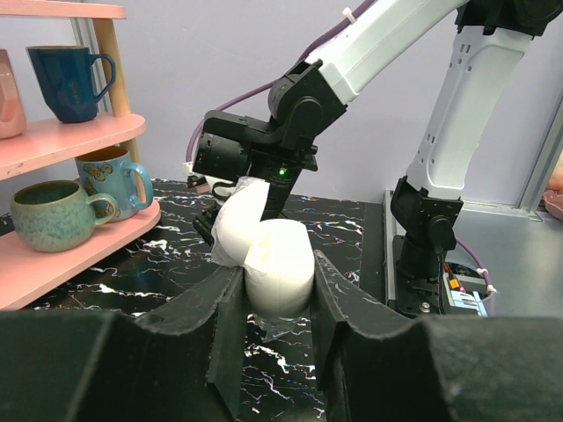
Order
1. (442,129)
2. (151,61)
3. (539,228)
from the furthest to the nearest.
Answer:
(151,61)
(539,228)
(442,129)

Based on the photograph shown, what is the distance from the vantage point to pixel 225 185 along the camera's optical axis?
44.0 centimetres

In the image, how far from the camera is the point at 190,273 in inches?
20.85

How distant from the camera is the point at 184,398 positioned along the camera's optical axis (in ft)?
0.16

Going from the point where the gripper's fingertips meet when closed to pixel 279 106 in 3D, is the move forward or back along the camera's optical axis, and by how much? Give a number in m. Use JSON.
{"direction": "forward", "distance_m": 0.198}

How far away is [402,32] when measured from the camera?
335 mm

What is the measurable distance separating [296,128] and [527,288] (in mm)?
435

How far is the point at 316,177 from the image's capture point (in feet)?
2.68

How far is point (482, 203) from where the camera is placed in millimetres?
749

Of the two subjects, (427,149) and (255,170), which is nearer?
(255,170)

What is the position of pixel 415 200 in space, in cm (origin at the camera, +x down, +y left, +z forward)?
(-1.7, -17.4, 44.8)

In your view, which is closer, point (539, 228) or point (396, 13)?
point (396, 13)

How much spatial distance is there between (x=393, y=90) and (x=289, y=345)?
543mm

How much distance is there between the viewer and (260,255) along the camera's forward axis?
116 millimetres

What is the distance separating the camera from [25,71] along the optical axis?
674 millimetres

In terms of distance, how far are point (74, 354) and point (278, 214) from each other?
1.282 feet

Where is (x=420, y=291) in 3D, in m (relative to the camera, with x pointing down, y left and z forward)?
(0.109, -0.194, 0.482)

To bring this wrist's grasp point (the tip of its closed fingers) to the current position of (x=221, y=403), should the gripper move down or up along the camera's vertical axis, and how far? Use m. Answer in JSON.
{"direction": "down", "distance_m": 0.021}

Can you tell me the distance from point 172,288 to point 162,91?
1.676ft

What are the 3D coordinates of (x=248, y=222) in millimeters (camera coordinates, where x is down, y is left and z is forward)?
(3, 13, 130)

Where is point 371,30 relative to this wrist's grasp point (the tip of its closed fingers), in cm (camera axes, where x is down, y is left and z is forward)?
(-19.7, -8.8, 17.9)

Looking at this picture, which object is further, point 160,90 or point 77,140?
point 160,90

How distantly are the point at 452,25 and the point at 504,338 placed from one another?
748mm

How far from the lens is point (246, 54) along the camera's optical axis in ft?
2.36

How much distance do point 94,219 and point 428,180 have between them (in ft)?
1.66

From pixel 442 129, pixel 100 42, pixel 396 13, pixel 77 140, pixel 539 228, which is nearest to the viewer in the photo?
pixel 396 13

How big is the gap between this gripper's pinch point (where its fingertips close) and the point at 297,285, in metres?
0.04
